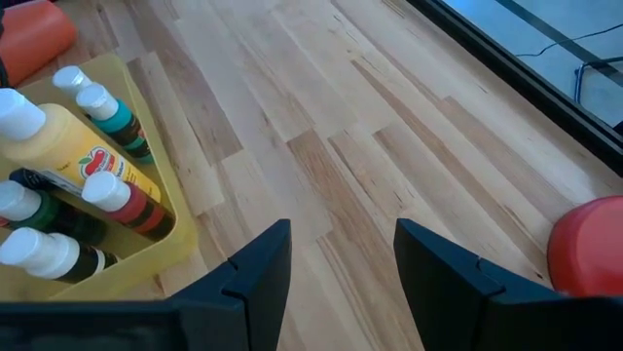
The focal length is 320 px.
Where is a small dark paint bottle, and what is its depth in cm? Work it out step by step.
Location: (113, 194)
Edge pixels: (118, 220), (139, 189)
Size in the image = √((139 - 118)² + (220 - 189)²) = 37 px
True size ≈ 2.9 cm
Depth = focal length × true size / size in the image = 320 × 2.9 / 37 = 25.1 cm
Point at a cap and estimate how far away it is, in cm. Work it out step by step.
Location: (22, 116)
Edge pixels: (22, 96), (22, 139)
Size in the image = 139 - 96 = 43 px
True size ≈ 2.9 cm
Depth = focal length × true size / size in the image = 320 × 2.9 / 43 = 21.6 cm
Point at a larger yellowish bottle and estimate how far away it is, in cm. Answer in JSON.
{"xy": [49, 142], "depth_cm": 21.7}
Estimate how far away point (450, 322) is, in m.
0.070
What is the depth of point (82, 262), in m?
0.255
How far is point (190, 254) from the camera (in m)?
0.312
